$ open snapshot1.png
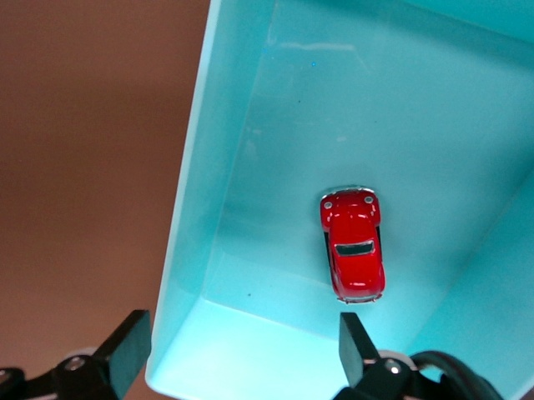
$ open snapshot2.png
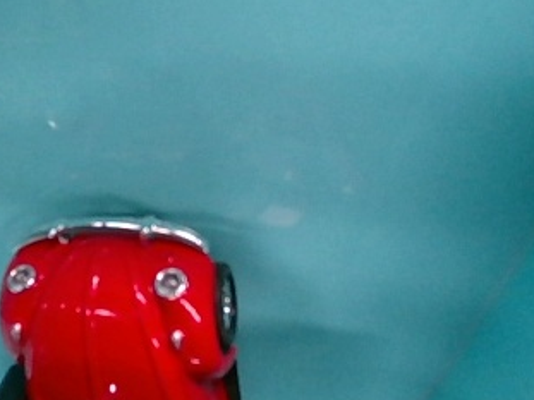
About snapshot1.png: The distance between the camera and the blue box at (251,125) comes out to 26.5 centimetres.
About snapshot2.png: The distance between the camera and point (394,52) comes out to 15.0 centimetres.
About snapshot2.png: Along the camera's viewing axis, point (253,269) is 16.8 centimetres out.
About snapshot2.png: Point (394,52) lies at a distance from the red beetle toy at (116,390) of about 9.3 centimetres.
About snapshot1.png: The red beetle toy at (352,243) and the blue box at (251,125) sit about 12.7 centimetres from each other.
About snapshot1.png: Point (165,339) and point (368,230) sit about 18.8 centimetres from each other.
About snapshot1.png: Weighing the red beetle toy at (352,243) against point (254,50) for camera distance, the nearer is point (254,50).
